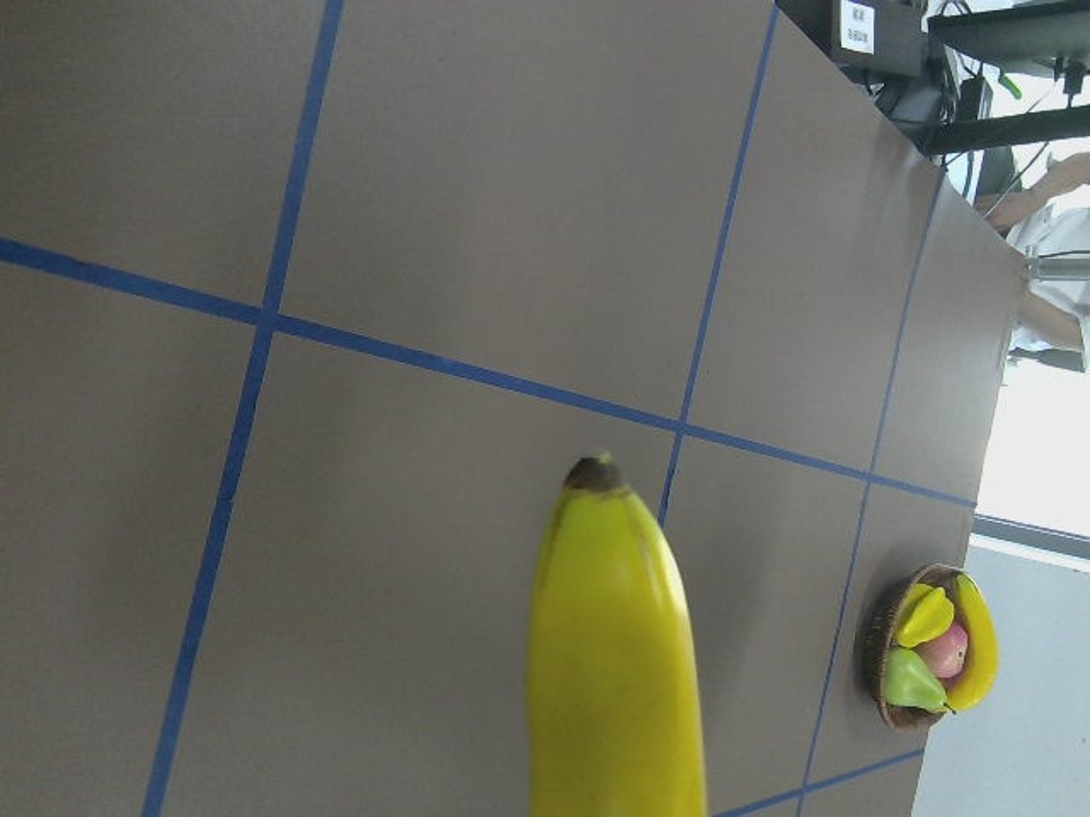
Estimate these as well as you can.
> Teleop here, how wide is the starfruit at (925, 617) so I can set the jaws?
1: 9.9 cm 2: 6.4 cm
2
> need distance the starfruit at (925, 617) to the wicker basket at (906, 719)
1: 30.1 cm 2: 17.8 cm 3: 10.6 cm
2
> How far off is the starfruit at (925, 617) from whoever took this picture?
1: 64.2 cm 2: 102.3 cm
2
